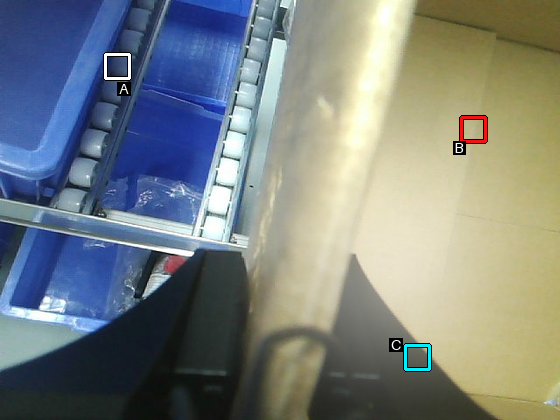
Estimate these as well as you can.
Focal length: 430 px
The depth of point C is 8 cm.
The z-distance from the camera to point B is 33 cm.
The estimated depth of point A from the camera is 54 cm.
